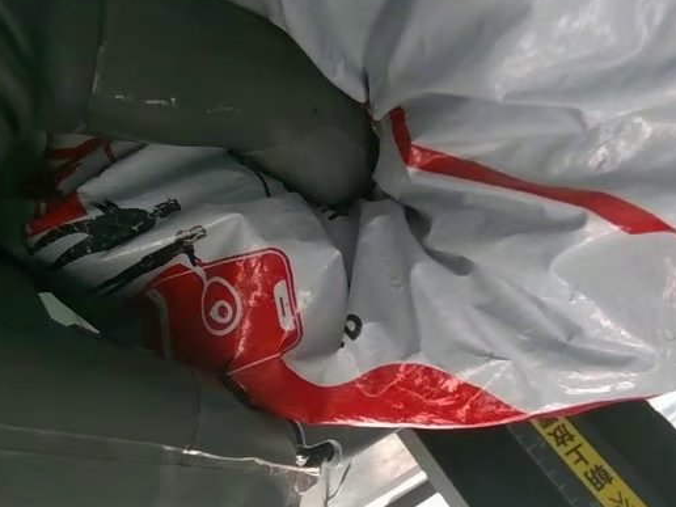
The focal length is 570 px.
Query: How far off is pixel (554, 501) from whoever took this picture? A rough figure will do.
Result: 13 inches
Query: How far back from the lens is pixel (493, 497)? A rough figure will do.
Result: 13 inches
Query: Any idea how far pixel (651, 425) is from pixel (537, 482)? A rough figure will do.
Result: 4 inches
